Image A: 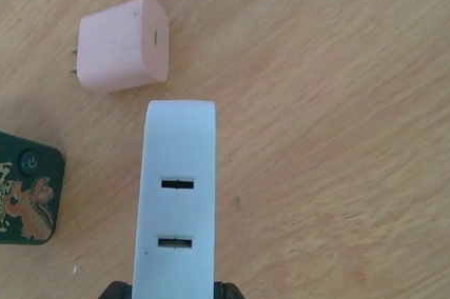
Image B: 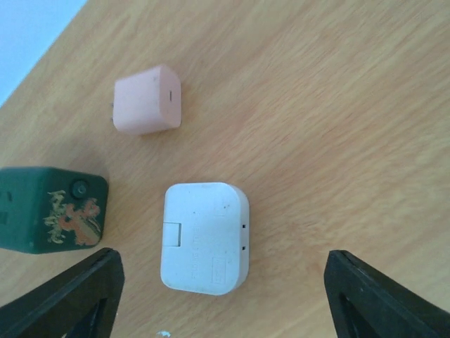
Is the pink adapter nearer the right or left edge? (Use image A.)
left

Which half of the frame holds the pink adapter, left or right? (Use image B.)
left

